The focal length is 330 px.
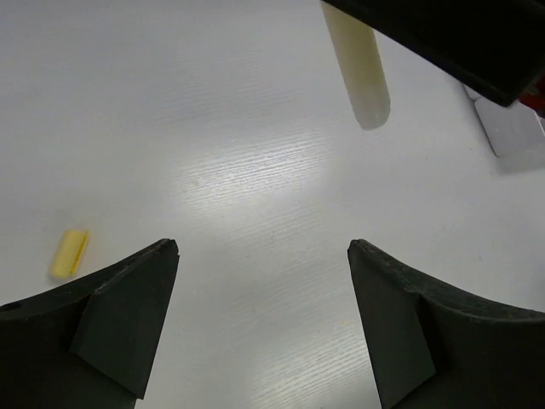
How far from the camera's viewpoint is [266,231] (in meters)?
0.346

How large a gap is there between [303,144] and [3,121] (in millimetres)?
289

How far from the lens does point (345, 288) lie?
1.180 ft

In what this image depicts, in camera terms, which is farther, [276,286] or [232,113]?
[232,113]

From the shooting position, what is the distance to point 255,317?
1.062 feet

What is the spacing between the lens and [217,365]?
0.304 metres

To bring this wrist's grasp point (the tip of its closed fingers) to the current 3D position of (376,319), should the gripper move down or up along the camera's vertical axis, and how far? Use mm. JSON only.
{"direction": "down", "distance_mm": 21}

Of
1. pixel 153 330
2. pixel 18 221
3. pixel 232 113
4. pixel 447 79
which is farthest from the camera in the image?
pixel 447 79

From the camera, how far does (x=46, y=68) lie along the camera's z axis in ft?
1.035

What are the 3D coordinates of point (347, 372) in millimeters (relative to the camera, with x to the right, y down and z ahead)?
(75, 168, 340)

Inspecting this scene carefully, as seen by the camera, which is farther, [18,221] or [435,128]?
[435,128]

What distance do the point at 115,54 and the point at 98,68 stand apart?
2.4 cm

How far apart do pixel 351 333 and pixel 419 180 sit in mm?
211

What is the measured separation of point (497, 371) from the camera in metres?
0.056

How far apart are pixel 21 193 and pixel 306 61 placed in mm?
334

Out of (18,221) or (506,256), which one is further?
(506,256)

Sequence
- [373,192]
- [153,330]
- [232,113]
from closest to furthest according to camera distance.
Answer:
[153,330]
[232,113]
[373,192]

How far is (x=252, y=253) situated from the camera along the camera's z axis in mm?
337

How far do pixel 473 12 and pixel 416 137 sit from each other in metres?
0.363

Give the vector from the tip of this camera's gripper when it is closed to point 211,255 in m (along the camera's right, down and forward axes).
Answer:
(-0.056, 0.028, 0.174)

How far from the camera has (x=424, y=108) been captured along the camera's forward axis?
45.4 centimetres

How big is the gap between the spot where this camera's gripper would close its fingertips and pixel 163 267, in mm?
43

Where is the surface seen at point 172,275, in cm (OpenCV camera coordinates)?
(-4.6, 3.0, 14.9)

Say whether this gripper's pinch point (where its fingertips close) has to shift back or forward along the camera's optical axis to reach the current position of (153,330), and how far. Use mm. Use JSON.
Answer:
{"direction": "back", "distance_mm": 25}

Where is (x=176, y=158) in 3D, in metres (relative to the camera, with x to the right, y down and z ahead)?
(-0.099, -0.051, 0.334)

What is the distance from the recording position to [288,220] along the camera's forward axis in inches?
14.04

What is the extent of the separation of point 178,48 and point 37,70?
0.447 feet
